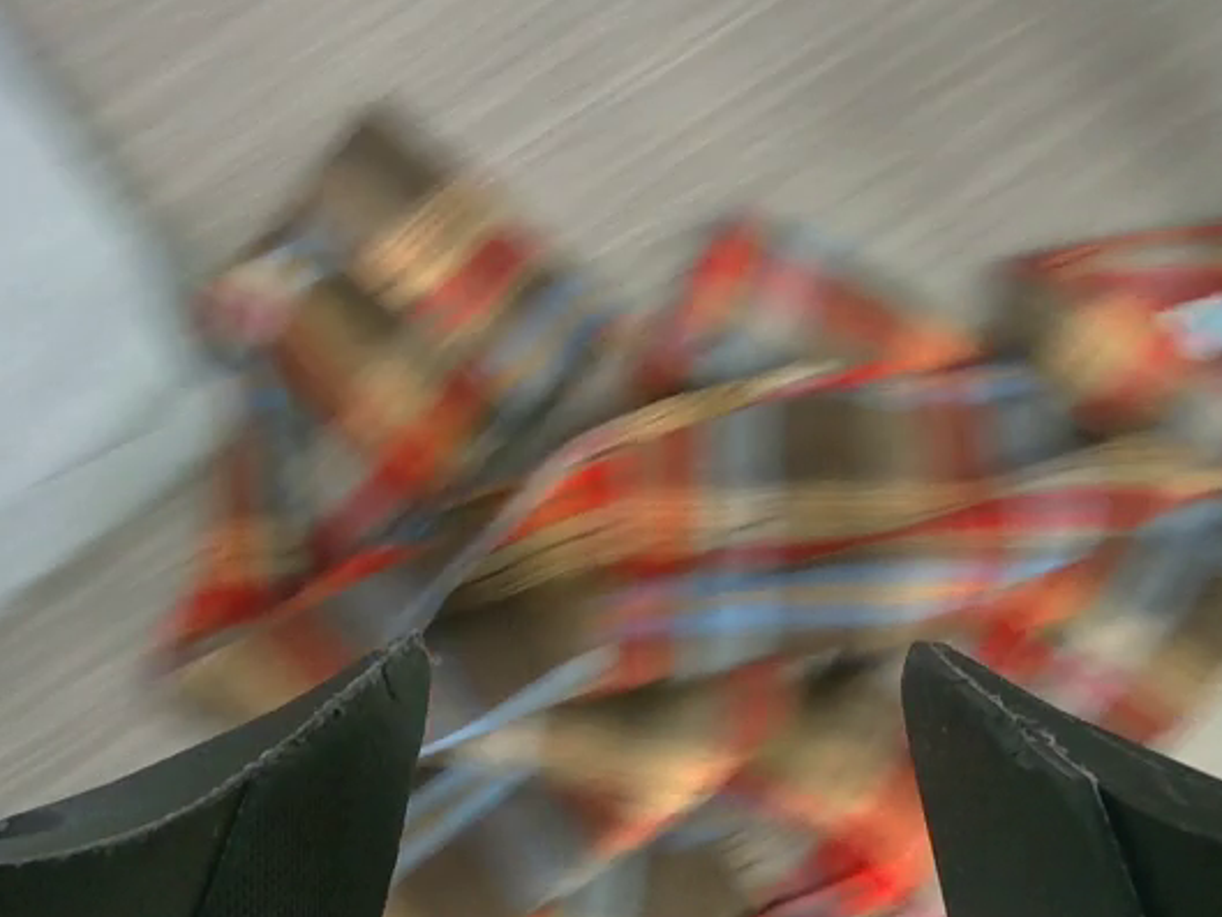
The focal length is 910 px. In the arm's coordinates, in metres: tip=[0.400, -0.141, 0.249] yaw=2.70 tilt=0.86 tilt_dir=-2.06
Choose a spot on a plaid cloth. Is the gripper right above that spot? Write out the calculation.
Plaid cloth: at (664, 534)
Going straight down, the gripper lands at: (654, 582)
Gap right in the image ~ 0.003 m
Gap up in the image ~ 0.016 m
Image right, in the arm's axes = (cos(yaw), sin(yaw)) = (cos(2.70), sin(2.70)) = (-0.904, 0.427)
Image up, in the arm's axes = (-sin(yaw), cos(yaw)) = (-0.427, -0.904)
Move = gap right * image right + gap up * image up = 0.003 * (-0.904, 0.427) + 0.016 * (-0.427, -0.904) = (-0.010, -0.013) m
Target = tip + move = (0.400, -0.141) + (-0.010, -0.013) = (0.390, -0.154) m
Distance to move = sqrt((-0.010)**2 + (-0.013)**2) = 0.016 m
Lined up (within 0.02 m)? 0.016 < 0.02, so yes
